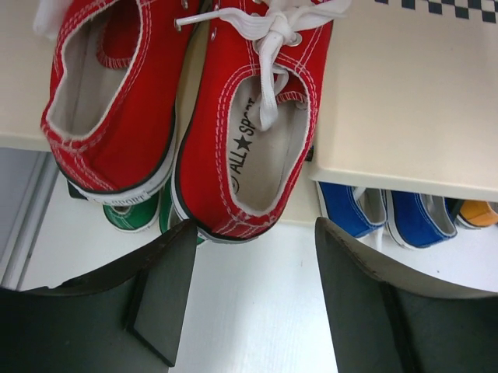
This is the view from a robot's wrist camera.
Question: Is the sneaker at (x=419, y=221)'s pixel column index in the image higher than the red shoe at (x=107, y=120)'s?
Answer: yes

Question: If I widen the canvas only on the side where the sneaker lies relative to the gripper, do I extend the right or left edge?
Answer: right

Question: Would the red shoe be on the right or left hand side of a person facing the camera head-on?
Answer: right

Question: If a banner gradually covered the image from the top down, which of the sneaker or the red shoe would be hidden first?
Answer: the red shoe

